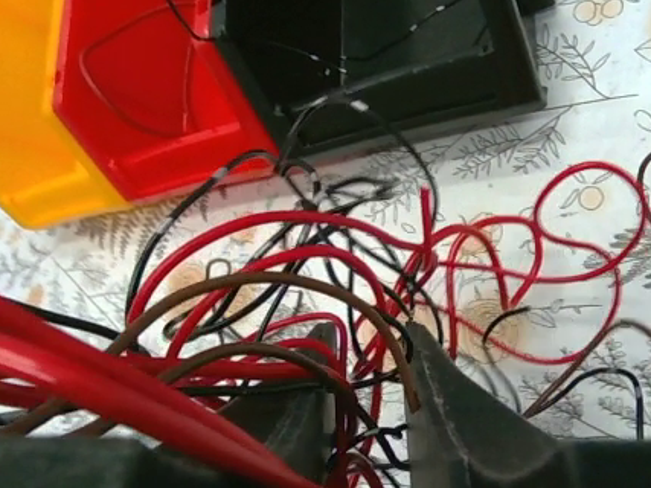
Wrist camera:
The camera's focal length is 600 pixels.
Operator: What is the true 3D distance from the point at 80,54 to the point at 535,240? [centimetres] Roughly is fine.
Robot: 25 cm
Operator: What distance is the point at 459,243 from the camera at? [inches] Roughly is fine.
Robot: 10 in
